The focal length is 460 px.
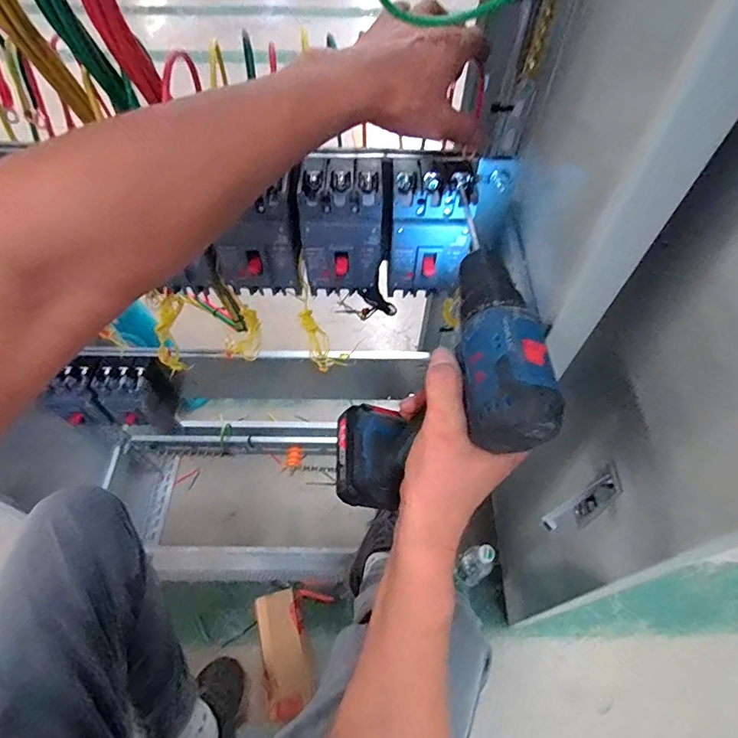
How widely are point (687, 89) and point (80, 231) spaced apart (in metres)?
0.279

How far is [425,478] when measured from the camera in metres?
0.304

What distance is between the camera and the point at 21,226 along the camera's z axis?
0.201m

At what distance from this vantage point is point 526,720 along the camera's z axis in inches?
37.96

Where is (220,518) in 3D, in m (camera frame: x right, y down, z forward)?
(-0.390, 0.392, 1.193)

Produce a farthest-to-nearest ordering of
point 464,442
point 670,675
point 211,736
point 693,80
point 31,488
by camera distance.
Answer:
point 670,675 > point 31,488 > point 211,736 > point 464,442 > point 693,80

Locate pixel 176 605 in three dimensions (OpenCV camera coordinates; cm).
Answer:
(-43.1, 53.0, 101.8)

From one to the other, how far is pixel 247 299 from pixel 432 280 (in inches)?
35.25

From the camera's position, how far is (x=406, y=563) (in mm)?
306

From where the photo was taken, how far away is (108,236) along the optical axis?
0.228 metres

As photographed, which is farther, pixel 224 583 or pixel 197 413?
pixel 197 413

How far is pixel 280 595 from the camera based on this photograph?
100.2 cm

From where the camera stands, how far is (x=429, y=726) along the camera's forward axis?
30.8 cm

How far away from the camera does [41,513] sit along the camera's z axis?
600 millimetres

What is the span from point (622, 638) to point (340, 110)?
1.221 metres

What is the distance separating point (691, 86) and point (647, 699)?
4.047 ft

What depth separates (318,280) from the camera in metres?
0.467

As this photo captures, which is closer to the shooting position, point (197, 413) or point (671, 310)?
point (671, 310)

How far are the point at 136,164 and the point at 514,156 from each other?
1.107ft

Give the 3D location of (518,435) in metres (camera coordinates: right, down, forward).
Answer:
(0.089, 0.039, 0.270)

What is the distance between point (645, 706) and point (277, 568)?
84.4 cm

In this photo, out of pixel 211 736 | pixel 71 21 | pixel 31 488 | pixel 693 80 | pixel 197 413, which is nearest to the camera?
pixel 693 80

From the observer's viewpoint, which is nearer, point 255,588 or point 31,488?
point 31,488
